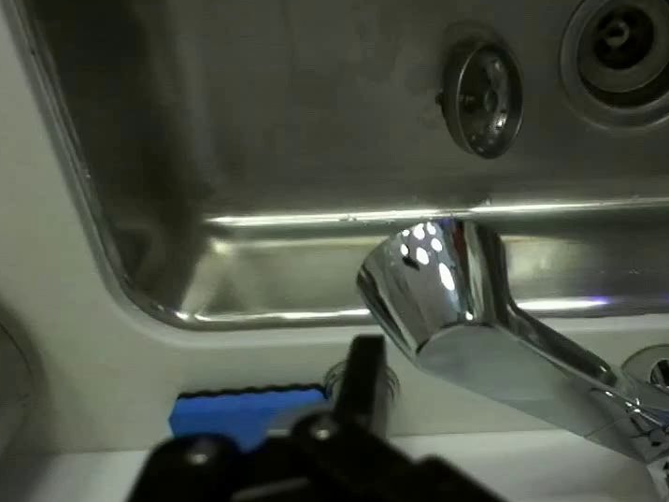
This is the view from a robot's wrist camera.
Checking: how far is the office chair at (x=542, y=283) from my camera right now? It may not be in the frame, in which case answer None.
None
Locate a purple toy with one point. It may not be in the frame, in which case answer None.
None
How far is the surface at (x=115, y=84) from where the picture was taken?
480 mm or so.
